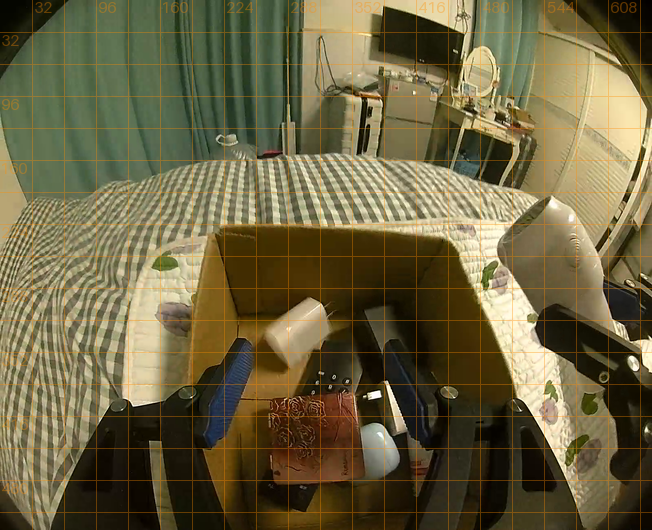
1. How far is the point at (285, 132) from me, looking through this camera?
about 1.79 metres
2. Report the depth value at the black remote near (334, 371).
about 0.20 metres
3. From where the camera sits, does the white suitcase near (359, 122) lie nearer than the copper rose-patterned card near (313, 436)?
nope
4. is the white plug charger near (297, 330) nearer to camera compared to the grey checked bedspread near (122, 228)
yep
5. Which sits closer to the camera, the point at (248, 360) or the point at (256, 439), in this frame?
the point at (248, 360)
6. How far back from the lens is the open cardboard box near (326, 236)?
about 0.18 metres
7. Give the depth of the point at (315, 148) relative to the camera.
about 1.92 metres
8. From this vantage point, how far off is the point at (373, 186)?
about 0.34 metres
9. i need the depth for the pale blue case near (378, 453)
about 0.15 metres
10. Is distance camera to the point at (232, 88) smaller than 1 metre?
nope
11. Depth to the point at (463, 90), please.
about 1.35 metres
